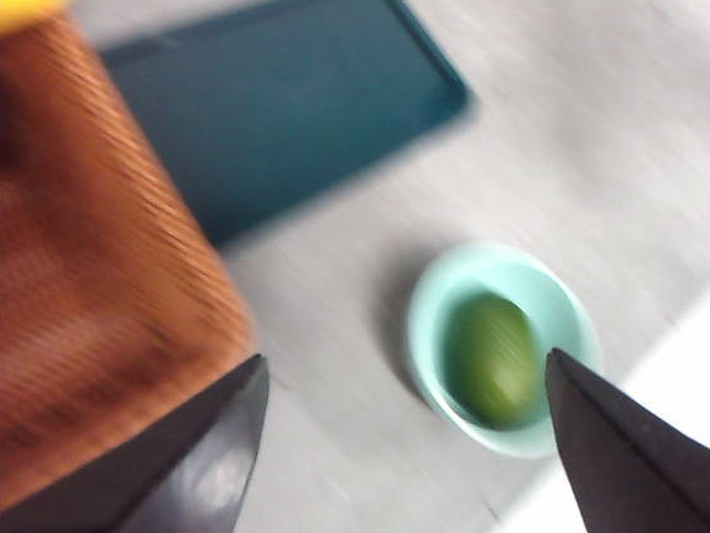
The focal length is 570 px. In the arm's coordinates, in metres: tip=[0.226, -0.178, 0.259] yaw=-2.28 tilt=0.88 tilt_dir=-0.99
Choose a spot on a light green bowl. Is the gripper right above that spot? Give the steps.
Light green bowl: pixel (473, 267)
Spot straight below the gripper: (281, 467)
Offset right in the image ≈ 0.111 m
Offset up in the image ≈ 0.122 m
Image right, in the arm's axes = (cos(yaw), sin(yaw)) = (cos(-2.28), sin(-2.28)) = (-0.651, -0.759)
Image up, in the arm's axes = (-sin(yaw), cos(yaw)) = (0.759, -0.651)
Move = offset right × image right + offset up × image up = 0.111 × (-0.651, -0.759) + 0.122 × (0.759, -0.651) = (0.020, -0.164) m
New position = tip + move = (0.226, -0.178) + (0.020, -0.164) = (0.246, -0.342) m
Length of the move = √(0.020² + (-0.164)²) = 0.165 m
Lined up (within 0.02 m)? 0.165 ≥ 0.02, so no
